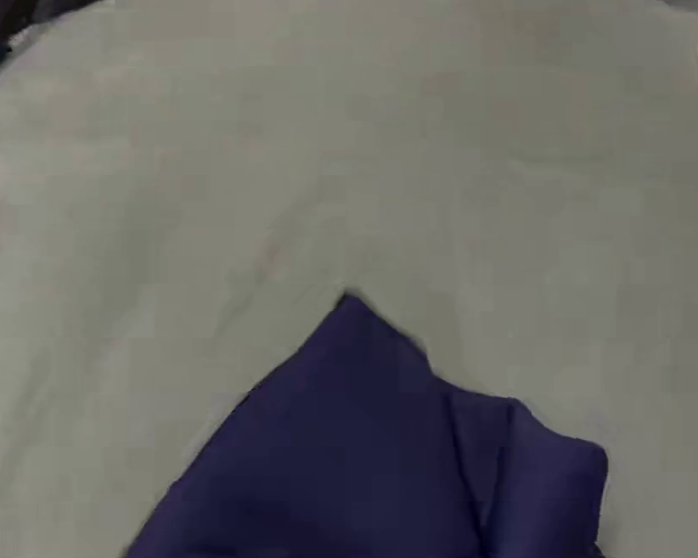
- What's farther from the viewpoint: point <589, 183> or point <503, 305>?
- Point <589, 183>
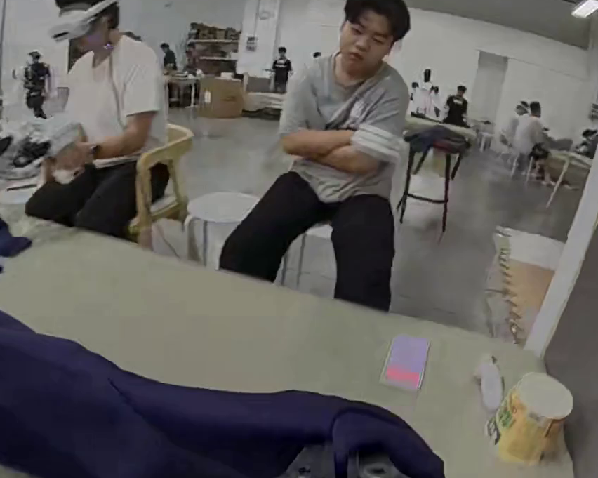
- What's farther from the viewpoint: point <543, 147> or point <482, 36>?
- Point <482, 36>
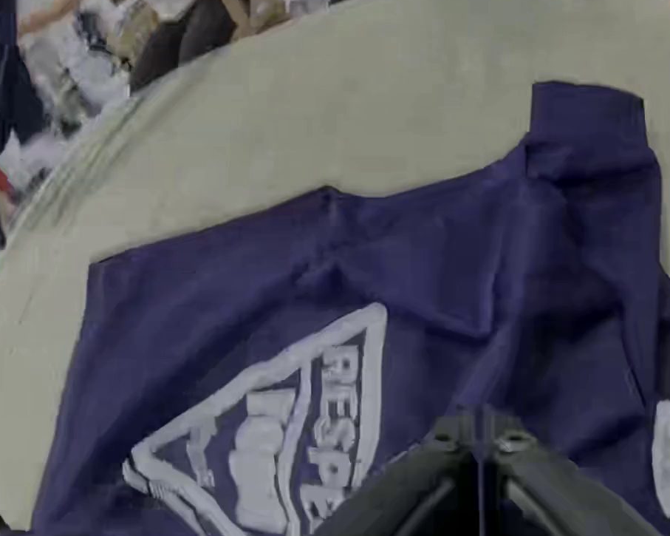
- What's farther from the viewpoint: point <133, 348> or point <193, 3>?
- Point <193, 3>
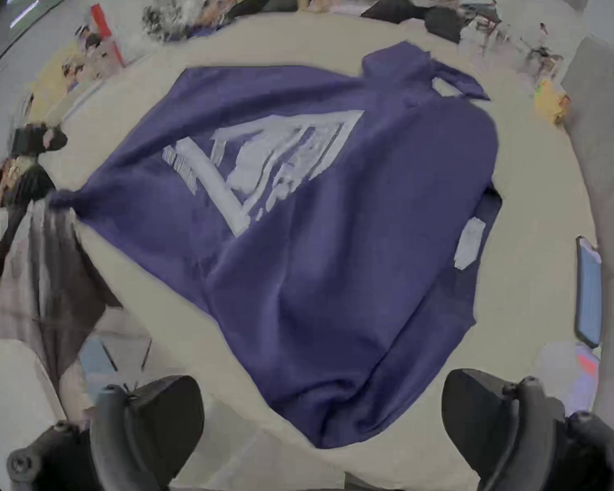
- What's farther from the viewpoint: point <157, 184> or point <266, 263>?
- Point <157, 184>
